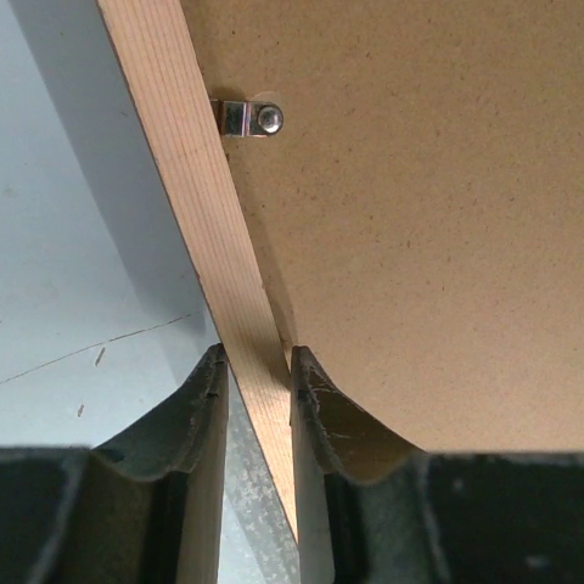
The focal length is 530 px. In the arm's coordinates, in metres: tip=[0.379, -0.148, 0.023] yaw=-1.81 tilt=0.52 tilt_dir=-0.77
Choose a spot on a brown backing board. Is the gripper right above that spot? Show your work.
Brown backing board: at (509, 189)
Going straight down, the gripper lands at: (262, 359)
Offset right in the image ≈ 0.076 m
Offset up in the image ≈ 0.043 m
Image right, in the arm's axes = (cos(yaw), sin(yaw)) = (cos(-1.81), sin(-1.81)) = (-0.237, -0.972)
Image up, in the arm's axes = (-sin(yaw), cos(yaw)) = (0.972, -0.237)
Move = offset right · image right + offset up · image up = 0.076 · (-0.237, -0.972) + 0.043 · (0.972, -0.237) = (0.024, -0.084) m
Target = tip + move = (0.379, -0.148) + (0.024, -0.084) = (0.403, -0.232) m
Distance to move = √(0.024² + (-0.084)²) = 0.087 m
Lined up (within 0.02 m)? 0.087 ≥ 0.02, so no
